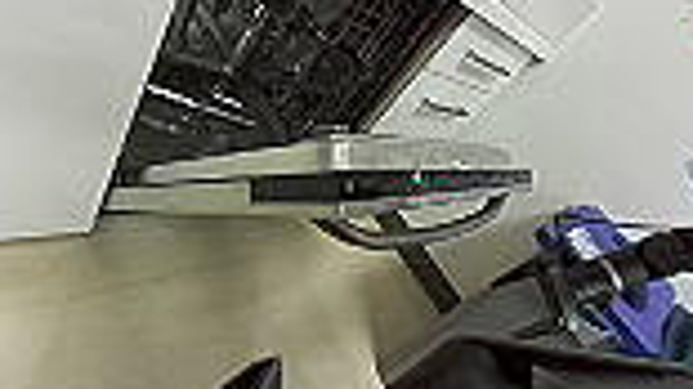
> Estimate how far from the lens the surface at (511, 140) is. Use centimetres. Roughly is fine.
134 cm
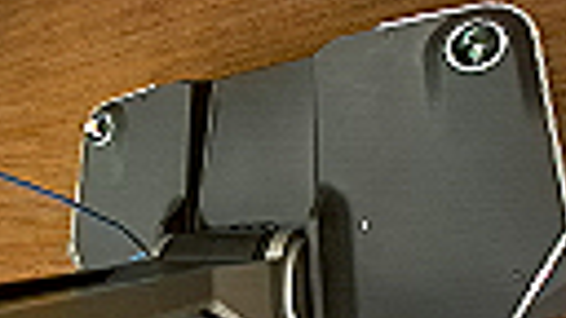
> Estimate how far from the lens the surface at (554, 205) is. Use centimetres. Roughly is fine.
38 cm
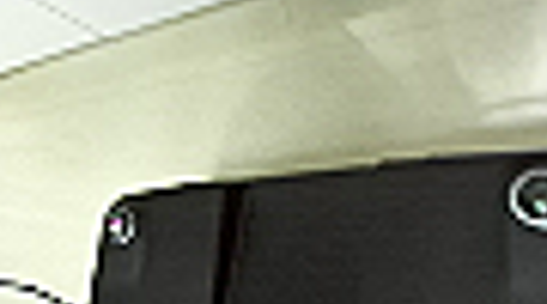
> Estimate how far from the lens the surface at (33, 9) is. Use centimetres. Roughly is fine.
107 cm
